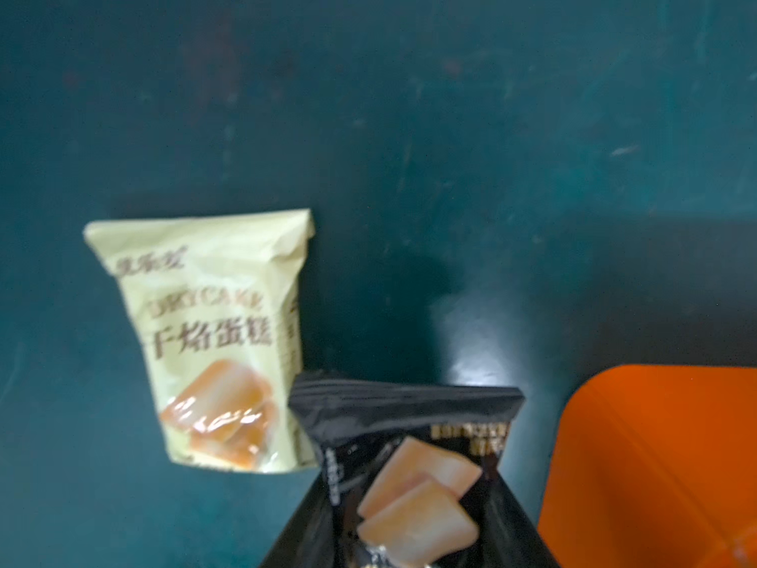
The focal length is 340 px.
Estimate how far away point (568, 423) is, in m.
0.109
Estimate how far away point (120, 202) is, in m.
0.089
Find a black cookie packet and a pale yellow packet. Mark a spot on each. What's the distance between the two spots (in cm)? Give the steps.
Black cookie packet: pixel (414, 496), depth ≈ 7.0 cm
Pale yellow packet: pixel (216, 340), depth ≈ 8.4 cm
Gap across the image ≈ 5.7 cm
Depth gap = 8.4 - 7.0 = 1.4 cm
Straight-line distance = √(gap across the image² + depth gap²) = √(5.7² + 1.4²) = 5.9 cm
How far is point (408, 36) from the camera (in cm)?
8.0
